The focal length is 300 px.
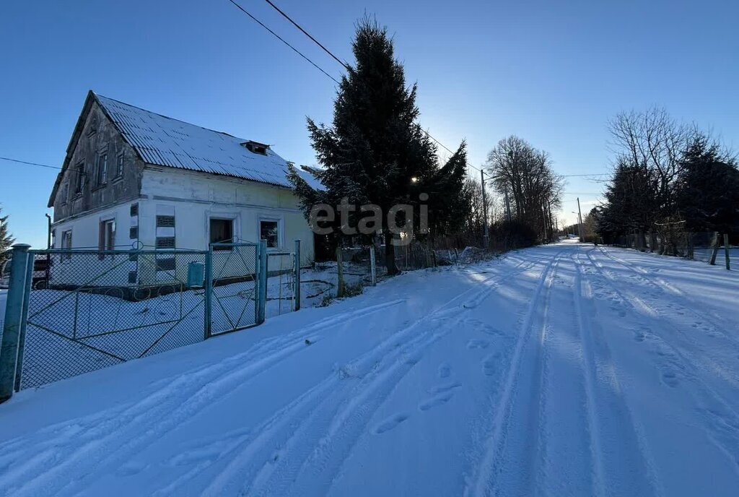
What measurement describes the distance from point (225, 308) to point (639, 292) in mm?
9918

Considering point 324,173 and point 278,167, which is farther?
point 278,167

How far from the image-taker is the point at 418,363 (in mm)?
3512

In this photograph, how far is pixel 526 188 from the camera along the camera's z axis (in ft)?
127

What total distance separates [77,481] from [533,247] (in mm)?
35944

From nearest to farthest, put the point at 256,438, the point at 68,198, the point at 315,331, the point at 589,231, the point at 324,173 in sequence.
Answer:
the point at 256,438 → the point at 315,331 → the point at 324,173 → the point at 68,198 → the point at 589,231

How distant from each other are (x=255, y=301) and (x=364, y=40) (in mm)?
10291

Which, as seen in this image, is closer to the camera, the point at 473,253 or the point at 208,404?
the point at 208,404

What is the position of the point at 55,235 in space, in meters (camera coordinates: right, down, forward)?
(-16.62, -0.67, 15.93)

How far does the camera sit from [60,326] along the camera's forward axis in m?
6.46

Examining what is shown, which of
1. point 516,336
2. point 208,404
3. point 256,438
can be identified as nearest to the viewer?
point 256,438

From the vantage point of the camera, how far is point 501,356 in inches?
140

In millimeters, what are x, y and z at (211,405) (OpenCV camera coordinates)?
(-1525, 1518, 2906)

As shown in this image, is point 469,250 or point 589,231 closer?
point 469,250

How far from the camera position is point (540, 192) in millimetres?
39844

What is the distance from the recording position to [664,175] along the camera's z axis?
65.3 ft

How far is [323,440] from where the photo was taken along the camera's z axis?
7.57 ft

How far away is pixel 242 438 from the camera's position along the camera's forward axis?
7.79 ft

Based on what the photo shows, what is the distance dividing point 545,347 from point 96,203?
53.1 feet

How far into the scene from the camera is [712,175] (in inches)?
816

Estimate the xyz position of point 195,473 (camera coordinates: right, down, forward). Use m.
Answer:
(-1.18, 1.52, 2.04)

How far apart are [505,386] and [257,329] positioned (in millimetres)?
4342

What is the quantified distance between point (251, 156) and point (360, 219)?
28.6ft
